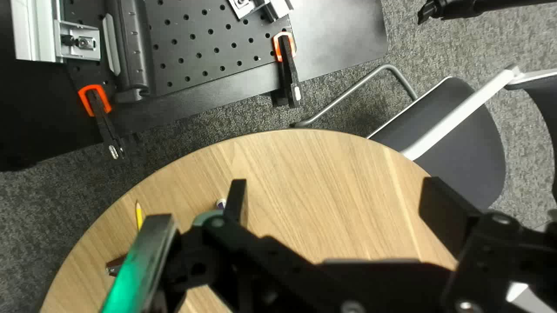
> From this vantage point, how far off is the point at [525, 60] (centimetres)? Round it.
Approximately 152 centimetres.
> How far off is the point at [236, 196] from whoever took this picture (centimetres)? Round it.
Approximately 14 centimetres.
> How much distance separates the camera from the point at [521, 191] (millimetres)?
Approximately 1696 millimetres.
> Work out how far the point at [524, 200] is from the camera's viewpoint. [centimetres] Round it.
Approximately 172 centimetres.
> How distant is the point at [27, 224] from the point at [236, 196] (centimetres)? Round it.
Approximately 137 centimetres.
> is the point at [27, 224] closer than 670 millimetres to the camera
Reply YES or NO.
NO.
